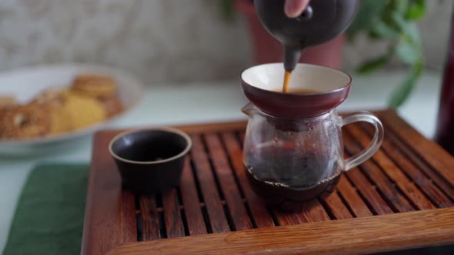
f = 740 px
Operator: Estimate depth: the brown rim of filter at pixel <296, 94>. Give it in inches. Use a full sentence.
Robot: The brown rim of filter at pixel <296, 94> sits 20.0 in from the camera.
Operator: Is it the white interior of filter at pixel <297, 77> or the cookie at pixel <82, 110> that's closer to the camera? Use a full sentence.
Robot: For the white interior of filter at pixel <297, 77> versus the cookie at pixel <82, 110>, closer to the camera is the white interior of filter.
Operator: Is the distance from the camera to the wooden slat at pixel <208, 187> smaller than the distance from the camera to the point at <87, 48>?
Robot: Yes.
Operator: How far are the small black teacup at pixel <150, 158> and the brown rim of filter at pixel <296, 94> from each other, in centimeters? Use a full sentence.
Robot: The real-world distance between the small black teacup at pixel <150, 158> and the brown rim of filter at pixel <296, 94> is approximately 16.0 cm.
